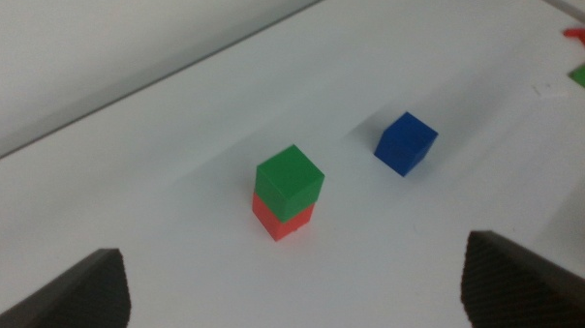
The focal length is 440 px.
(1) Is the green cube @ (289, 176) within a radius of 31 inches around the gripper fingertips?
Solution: Yep.
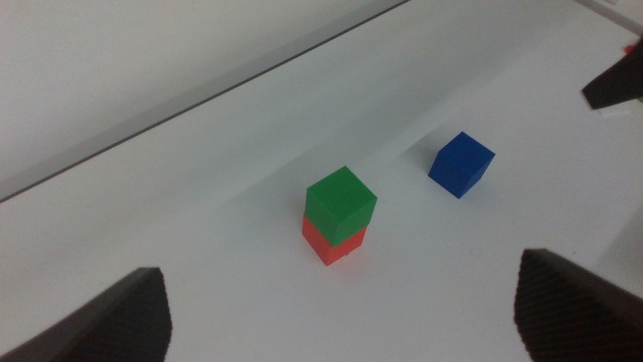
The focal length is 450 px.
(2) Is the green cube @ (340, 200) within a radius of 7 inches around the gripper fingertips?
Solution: Nope.
